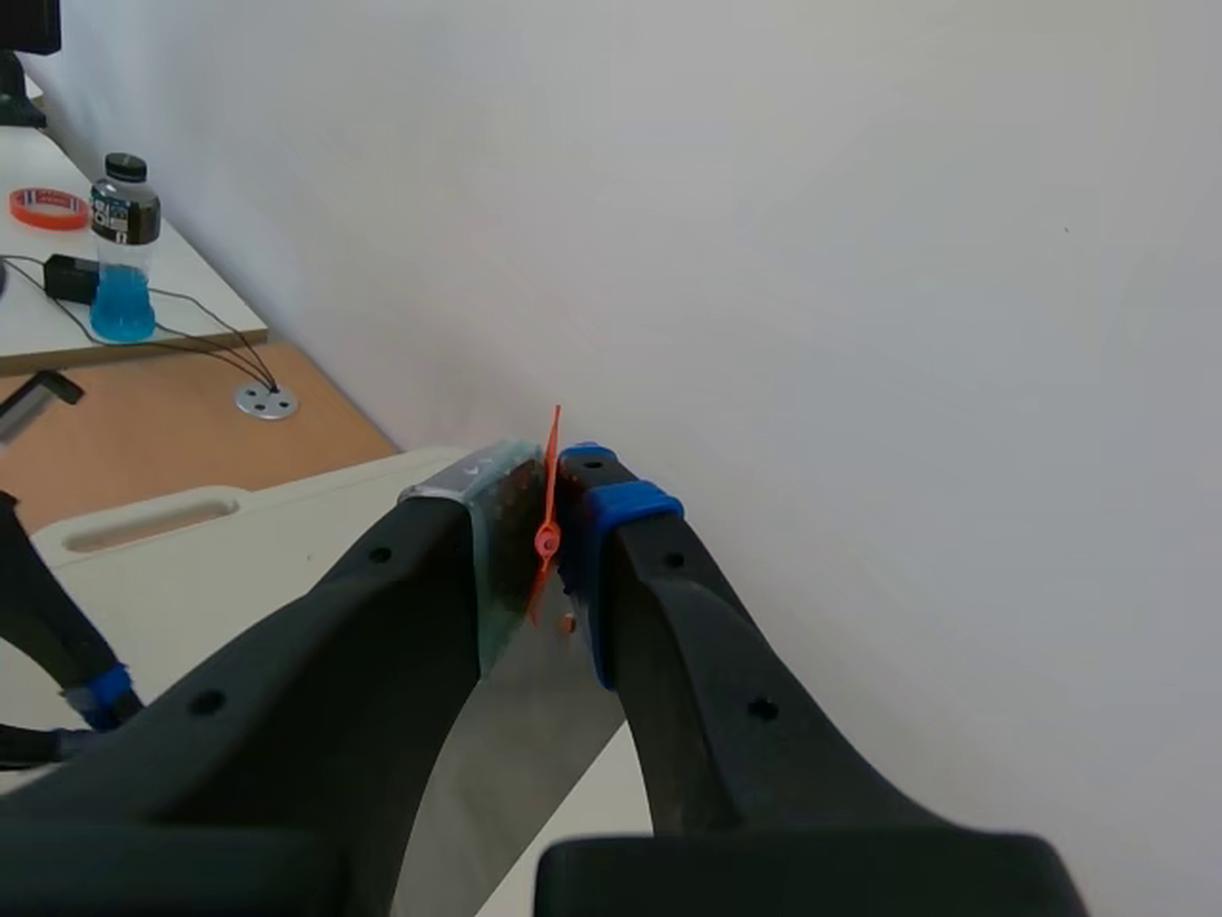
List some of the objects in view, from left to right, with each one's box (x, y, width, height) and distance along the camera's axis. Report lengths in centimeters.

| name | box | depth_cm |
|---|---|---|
| white plastic board | [0, 447, 466, 281] | 43.8 |
| red tape roll | [10, 187, 80, 44] | 101.7 |
| black power adapter | [44, 254, 55, 52] | 90.0 |
| blue liquid bottle | [90, 153, 70, 189] | 81.0 |

